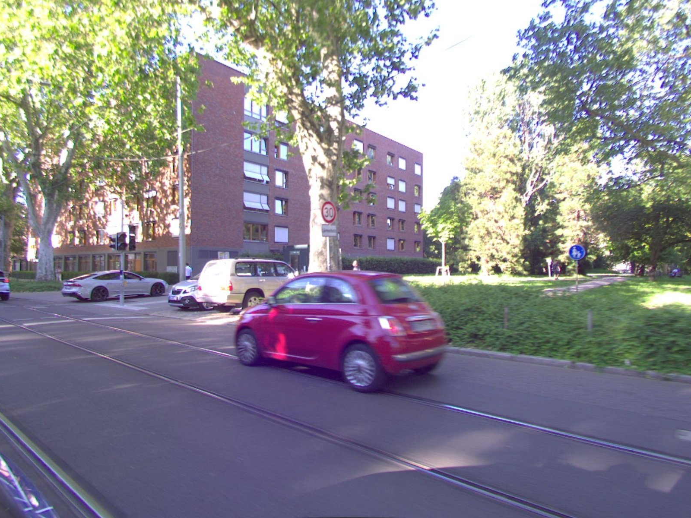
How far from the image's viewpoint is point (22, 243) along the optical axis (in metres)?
76.6

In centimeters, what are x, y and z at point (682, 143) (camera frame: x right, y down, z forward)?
(1955, -654, 2470)

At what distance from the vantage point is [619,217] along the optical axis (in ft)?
119

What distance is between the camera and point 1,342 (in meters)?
8.77

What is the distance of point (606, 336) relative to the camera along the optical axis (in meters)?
7.08

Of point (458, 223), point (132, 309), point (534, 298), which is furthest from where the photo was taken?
point (458, 223)

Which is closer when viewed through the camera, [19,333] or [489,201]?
[19,333]

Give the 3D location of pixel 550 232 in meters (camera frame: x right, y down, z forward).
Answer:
(23.26, -2.88, 48.41)

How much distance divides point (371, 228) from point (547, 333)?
175ft

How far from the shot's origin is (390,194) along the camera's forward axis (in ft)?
213

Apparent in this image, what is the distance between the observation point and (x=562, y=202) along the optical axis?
4541 centimetres

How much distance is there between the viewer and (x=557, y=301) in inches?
346

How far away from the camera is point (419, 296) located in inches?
200

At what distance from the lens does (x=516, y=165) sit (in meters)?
41.3

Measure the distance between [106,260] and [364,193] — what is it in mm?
43921

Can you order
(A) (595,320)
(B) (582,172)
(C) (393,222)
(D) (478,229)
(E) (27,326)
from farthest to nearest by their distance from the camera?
(C) (393,222)
(B) (582,172)
(D) (478,229)
(E) (27,326)
(A) (595,320)

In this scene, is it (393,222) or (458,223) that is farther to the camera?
(393,222)

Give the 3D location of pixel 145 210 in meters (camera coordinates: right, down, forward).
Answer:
(-20.03, -4.78, 43.55)

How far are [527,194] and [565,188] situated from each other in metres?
12.8

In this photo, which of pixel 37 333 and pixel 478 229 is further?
pixel 478 229

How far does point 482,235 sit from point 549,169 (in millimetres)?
22078

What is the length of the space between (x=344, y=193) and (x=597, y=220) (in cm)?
3808

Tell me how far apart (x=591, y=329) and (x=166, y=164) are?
34619 mm
